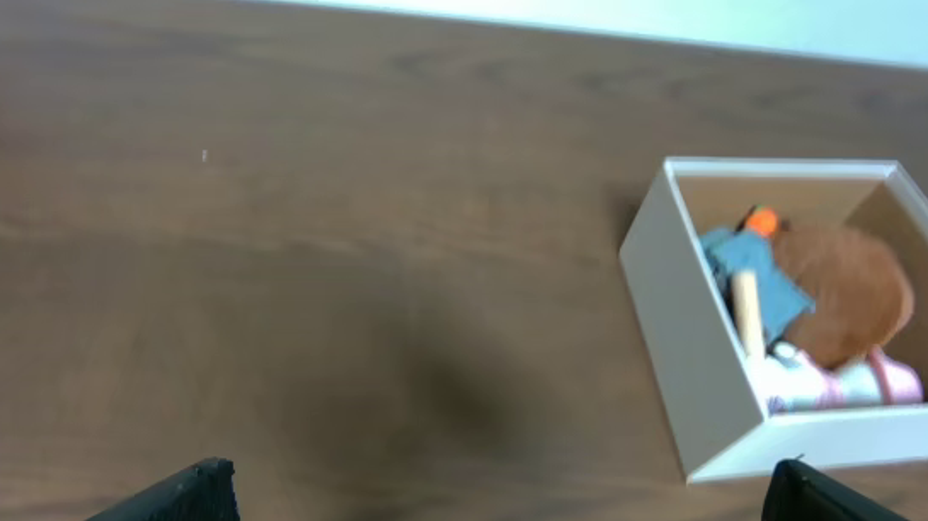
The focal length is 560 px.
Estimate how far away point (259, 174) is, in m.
0.454
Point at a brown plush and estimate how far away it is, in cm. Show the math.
Position in the image: (838, 261)
Edge pixels: (837, 226), (854, 358)
Apparent size = √((854 − 837)² + (358 − 226)²) = 133 px
Physical size ≈ 8.8 cm
Depth = focal length × physical size ÷ apparent size = 560 × 8.8 ÷ 133 = 37.1 cm
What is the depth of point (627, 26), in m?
0.633
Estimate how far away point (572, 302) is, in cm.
42.2
